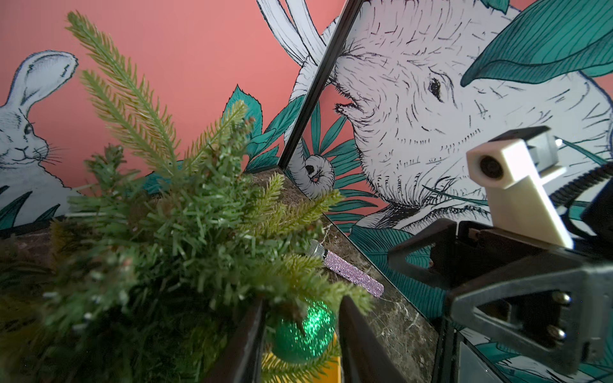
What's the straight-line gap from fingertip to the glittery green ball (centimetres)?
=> 7.2 centimeters.
